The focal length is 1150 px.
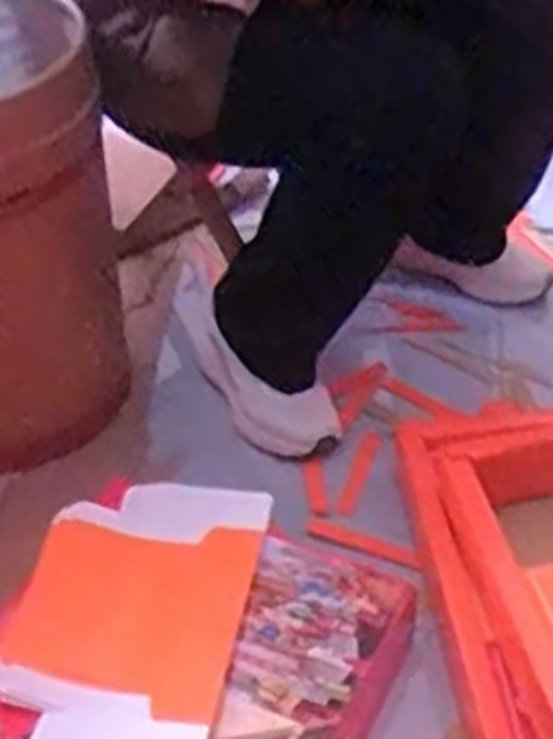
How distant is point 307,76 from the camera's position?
104.7cm

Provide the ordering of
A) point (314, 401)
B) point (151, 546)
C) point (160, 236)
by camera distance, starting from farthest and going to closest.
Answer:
1. point (160, 236)
2. point (314, 401)
3. point (151, 546)

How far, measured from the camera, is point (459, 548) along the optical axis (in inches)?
39.66

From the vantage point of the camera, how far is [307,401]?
3.928 ft

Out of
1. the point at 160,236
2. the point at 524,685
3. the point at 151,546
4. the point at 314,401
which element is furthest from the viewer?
the point at 160,236

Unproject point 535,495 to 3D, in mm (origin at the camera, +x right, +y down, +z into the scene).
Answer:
(229, 112, 1022)

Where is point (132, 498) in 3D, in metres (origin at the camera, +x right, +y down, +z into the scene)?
(-0.131, 0.118, 1.035)

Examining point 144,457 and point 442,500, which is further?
point 144,457

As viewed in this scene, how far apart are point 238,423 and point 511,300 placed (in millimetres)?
352

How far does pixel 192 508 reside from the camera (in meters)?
1.02

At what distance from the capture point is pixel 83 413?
119.9cm

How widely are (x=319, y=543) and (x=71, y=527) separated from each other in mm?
226

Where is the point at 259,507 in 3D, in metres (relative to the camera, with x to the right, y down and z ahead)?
(-0.016, 0.125, 1.031)

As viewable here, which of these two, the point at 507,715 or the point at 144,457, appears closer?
the point at 507,715

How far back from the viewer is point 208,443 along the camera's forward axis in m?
1.21

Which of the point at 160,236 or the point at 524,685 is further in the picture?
the point at 160,236

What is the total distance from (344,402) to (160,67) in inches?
14.84

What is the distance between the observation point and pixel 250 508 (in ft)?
3.37

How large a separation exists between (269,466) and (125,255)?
351 millimetres

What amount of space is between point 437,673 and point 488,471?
19.2cm

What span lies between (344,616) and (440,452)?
0.22m

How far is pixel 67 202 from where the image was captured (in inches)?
41.89

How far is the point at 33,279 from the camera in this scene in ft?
3.58
